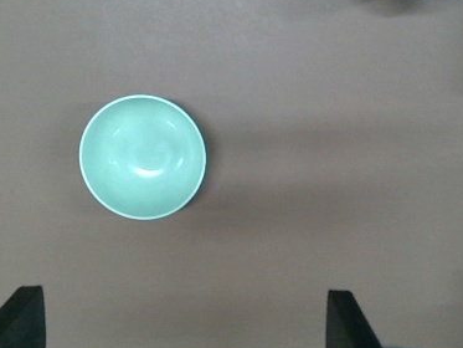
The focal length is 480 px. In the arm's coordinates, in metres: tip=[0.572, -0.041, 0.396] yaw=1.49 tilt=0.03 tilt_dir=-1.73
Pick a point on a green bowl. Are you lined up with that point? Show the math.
Green bowl: at (142, 147)
Spot straight below the gripper: (218, 137)
Offset right in the image ≈ -0.088 m
Offset up in the image ≈ -0.010 m
Image right, in the arm's axes = (cos(yaw), sin(yaw)) = (cos(1.49), sin(1.49)) = (0.081, 0.997)
Image up, in the arm's axes = (-sin(yaw), cos(yaw)) = (-0.997, 0.081)
Move = offset right × image right + offset up × image up = -0.088 × (0.081, 0.997) + (-0.010) × (-0.997, 0.081) = (0.003, -0.089) m
Target = tip + move = (0.572, -0.041) + (0.003, -0.089) = (0.575, -0.130) m
Length of the move = √(0.003² + (-0.089)²) = 0.089 m
Lined up (within 0.02 m)? 0.089 ≥ 0.02, so no
